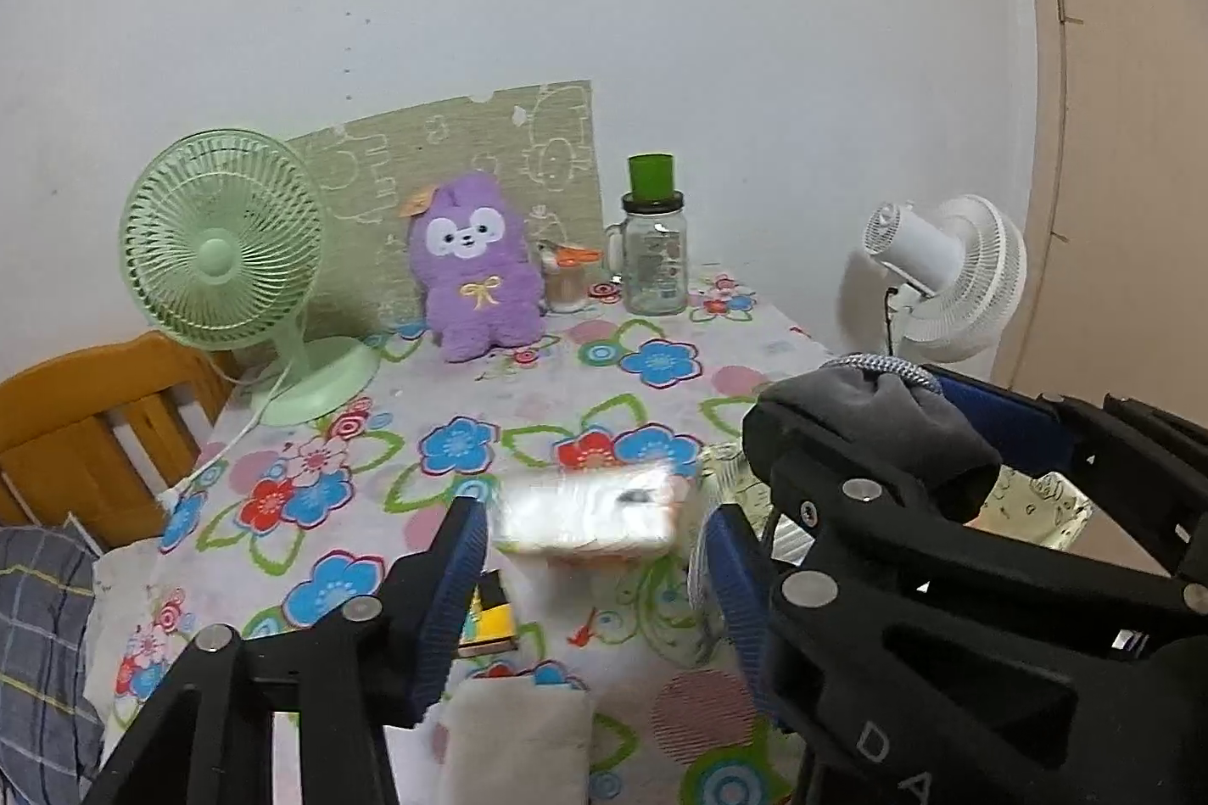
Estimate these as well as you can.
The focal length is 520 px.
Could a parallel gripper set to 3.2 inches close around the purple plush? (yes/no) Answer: no
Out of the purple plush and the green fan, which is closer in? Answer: the green fan
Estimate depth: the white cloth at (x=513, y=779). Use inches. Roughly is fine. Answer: roughly 8 inches
